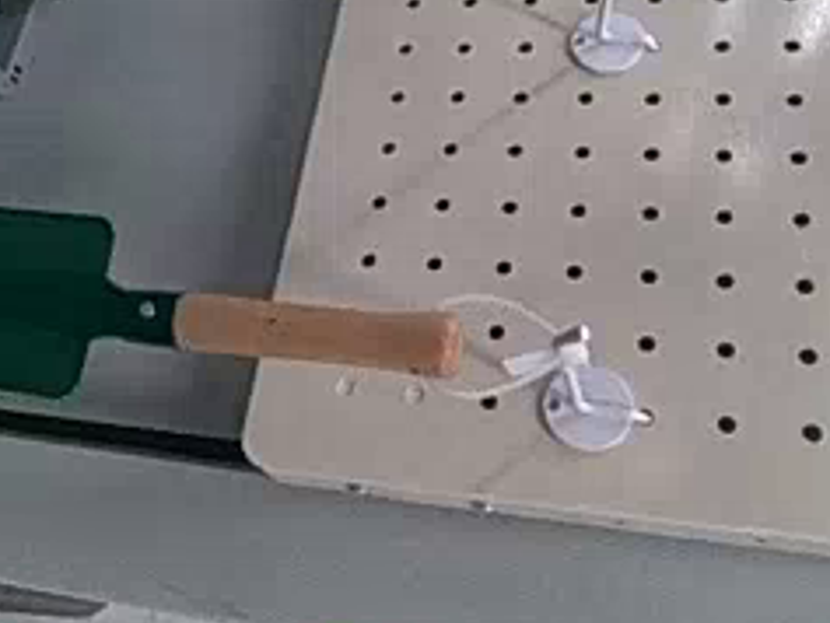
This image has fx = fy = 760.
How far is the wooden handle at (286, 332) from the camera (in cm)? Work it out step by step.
True span ≈ 8.7 cm
Edge pixels: (175, 324), (458, 346)
Span in pixels = √((458 − 175)² + (346 − 324)²) = 284 px
Depth = focal length × true span ÷ span in pixels = 760 × 8.7 ÷ 284 = 23.3 cm
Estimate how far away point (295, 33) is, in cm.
43.7
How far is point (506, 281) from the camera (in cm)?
31.3
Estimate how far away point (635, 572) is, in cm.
29.5
